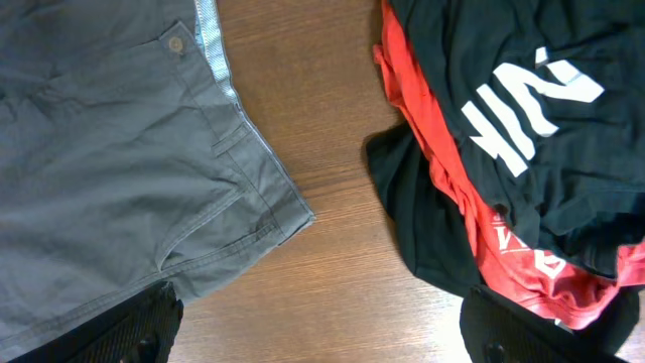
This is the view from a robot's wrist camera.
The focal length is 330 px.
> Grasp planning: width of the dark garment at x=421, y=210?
0.060 m.
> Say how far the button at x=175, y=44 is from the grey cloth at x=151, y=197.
0.168 m.
